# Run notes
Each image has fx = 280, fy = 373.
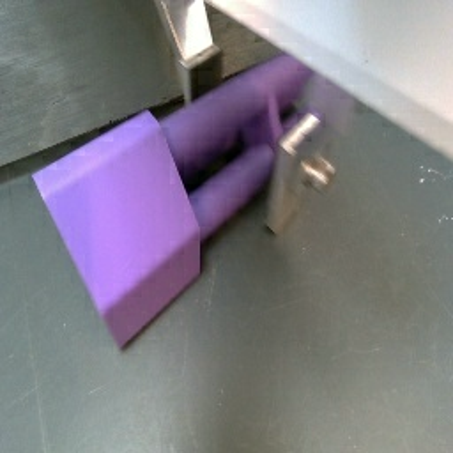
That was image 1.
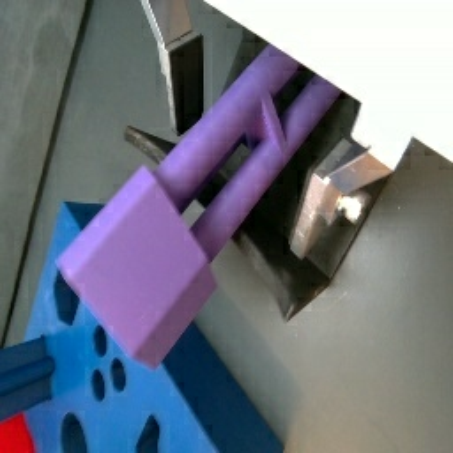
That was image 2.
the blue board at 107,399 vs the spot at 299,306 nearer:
spot at 299,306
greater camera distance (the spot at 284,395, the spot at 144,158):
spot at 144,158
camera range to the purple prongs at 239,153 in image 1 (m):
0.133
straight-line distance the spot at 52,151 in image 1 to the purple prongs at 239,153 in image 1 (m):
0.104
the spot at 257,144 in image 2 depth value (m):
0.144
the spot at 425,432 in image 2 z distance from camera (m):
0.145
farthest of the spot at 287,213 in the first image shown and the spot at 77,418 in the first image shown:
spot at 287,213 in the first image shown
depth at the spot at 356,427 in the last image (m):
0.163
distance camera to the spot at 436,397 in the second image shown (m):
0.143
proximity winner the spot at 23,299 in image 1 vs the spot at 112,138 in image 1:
spot at 112,138 in image 1
